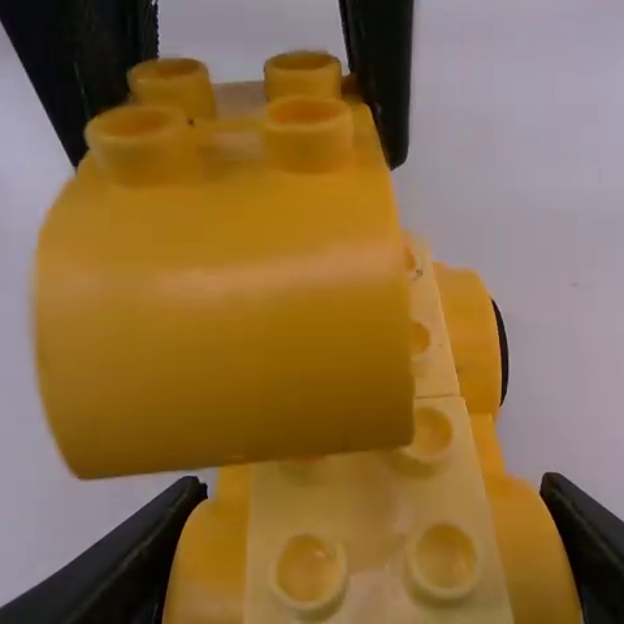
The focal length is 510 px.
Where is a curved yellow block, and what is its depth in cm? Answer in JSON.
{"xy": [466, 299], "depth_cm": 9.6}
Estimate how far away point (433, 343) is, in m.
0.082
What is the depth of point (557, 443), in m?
0.116
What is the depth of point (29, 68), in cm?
5.8
